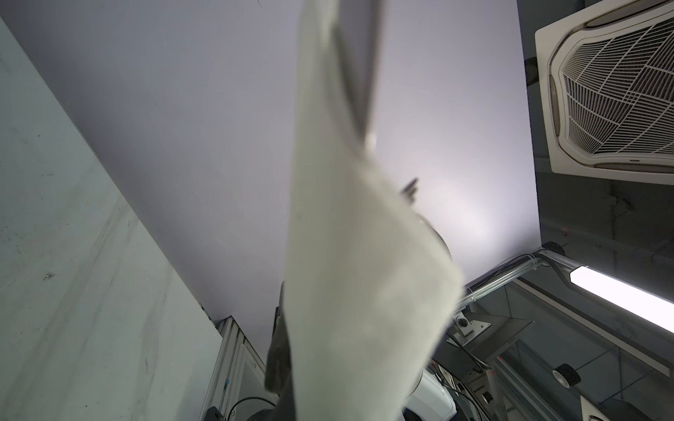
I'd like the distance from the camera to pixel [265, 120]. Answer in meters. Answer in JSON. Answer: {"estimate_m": 0.524}
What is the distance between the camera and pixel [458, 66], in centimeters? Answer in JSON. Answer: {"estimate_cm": 56.4}
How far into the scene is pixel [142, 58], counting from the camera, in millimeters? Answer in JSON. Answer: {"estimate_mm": 457}
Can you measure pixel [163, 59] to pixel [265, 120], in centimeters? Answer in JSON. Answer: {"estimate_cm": 21.3}
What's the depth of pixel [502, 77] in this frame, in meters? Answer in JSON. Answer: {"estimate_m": 0.589}
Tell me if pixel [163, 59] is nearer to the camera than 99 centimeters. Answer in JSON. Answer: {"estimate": true}
